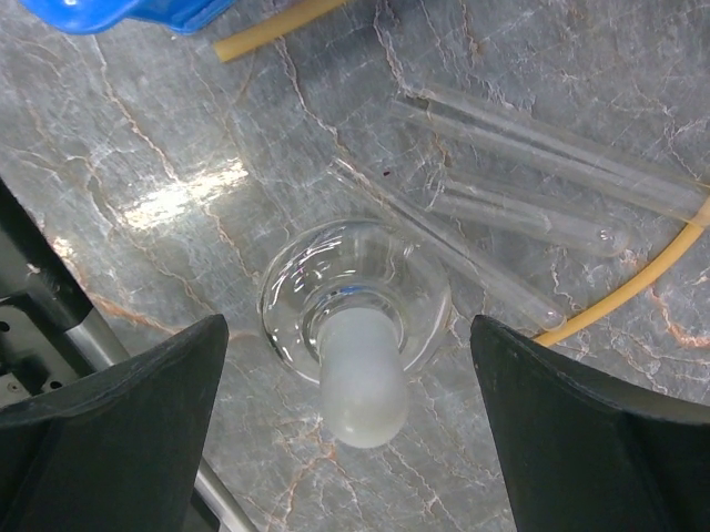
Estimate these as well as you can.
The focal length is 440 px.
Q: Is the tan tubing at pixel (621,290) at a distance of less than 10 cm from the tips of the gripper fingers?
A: no
